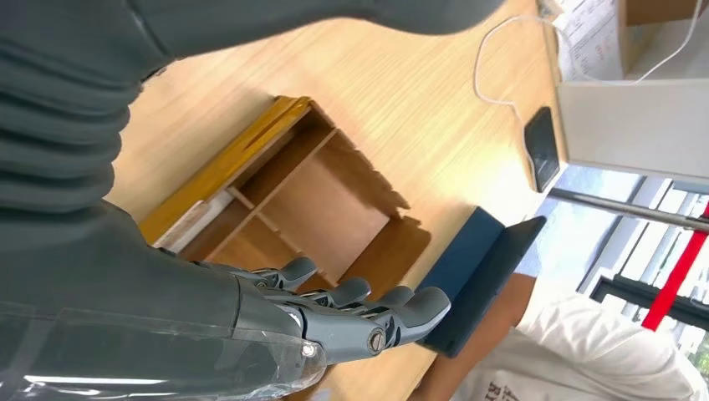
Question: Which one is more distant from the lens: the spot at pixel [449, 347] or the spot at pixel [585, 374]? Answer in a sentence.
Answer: It's the spot at pixel [585, 374].

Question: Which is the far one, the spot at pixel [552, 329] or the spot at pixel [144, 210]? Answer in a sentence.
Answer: That's the spot at pixel [552, 329].

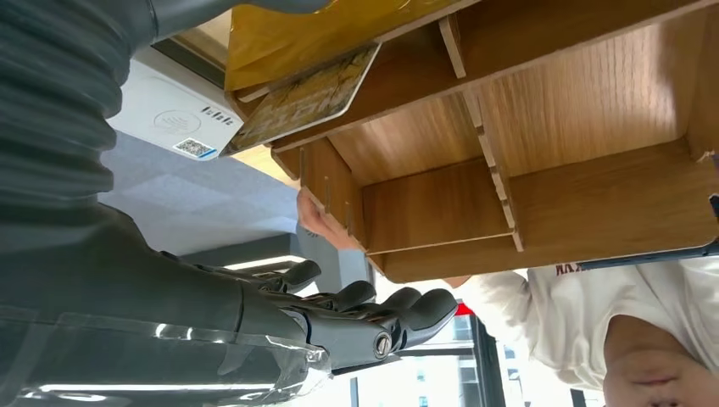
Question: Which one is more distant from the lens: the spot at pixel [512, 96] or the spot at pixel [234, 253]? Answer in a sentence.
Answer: It's the spot at pixel [234, 253].

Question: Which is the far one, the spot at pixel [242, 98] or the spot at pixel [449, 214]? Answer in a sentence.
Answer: That's the spot at pixel [449, 214].

